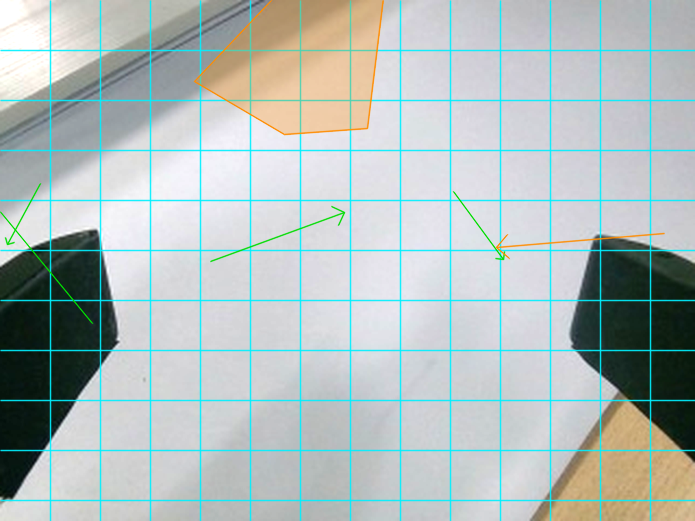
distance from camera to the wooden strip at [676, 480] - 0.144 metres
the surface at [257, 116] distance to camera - 0.215 metres
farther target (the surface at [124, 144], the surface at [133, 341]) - the surface at [124, 144]
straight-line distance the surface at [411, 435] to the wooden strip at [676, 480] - 0.079 metres
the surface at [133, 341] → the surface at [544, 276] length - 0.142 metres
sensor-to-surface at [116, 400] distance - 0.141 metres
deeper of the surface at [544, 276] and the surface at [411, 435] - the surface at [544, 276]
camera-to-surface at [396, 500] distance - 0.128 metres
